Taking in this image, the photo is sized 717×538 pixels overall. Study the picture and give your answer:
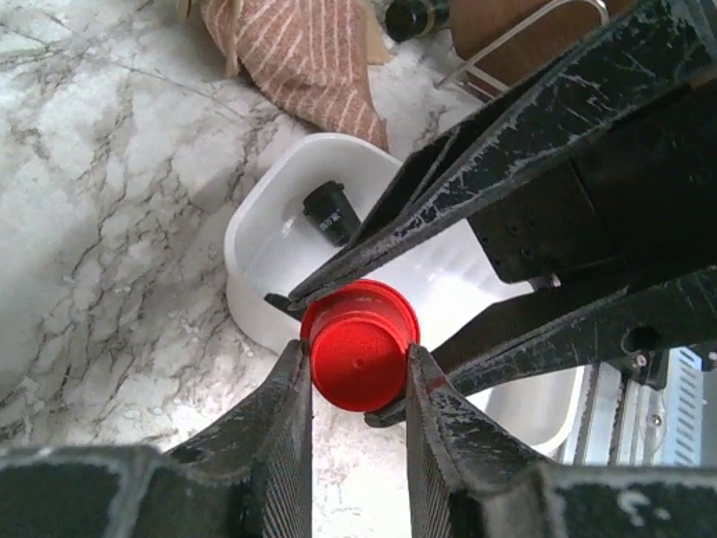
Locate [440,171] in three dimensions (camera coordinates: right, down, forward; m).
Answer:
(0.025, -0.030, 0.168)

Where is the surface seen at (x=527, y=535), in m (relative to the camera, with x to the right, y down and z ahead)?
(0.013, 0.021, 0.041)

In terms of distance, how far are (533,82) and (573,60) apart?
1.4cm

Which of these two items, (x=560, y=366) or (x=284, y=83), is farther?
(x=284, y=83)

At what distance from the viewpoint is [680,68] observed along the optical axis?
119 millimetres

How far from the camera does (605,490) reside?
3.2 centimetres

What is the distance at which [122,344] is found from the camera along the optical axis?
325 mm

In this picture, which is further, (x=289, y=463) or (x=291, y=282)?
(x=291, y=282)

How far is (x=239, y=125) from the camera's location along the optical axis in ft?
1.475

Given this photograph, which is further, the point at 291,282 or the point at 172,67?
the point at 172,67

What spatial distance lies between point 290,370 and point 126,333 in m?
0.245

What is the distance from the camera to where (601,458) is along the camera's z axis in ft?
1.345

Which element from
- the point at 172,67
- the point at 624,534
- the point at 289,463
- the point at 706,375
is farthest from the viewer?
the point at 706,375

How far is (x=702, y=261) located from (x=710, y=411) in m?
0.443

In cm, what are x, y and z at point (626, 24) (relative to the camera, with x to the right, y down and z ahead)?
(6.0, -5.5, 12.1)

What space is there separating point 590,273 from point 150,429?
0.821 ft

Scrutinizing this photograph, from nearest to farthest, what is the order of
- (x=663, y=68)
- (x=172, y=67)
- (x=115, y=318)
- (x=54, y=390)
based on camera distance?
(x=663, y=68) → (x=54, y=390) → (x=115, y=318) → (x=172, y=67)

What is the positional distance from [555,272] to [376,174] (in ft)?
0.793

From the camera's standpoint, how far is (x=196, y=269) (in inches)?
14.48

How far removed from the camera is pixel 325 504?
31.9 cm

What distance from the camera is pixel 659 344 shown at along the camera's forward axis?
14.1 cm

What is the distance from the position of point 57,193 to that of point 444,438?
1.167 ft

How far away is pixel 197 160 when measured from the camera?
416 mm
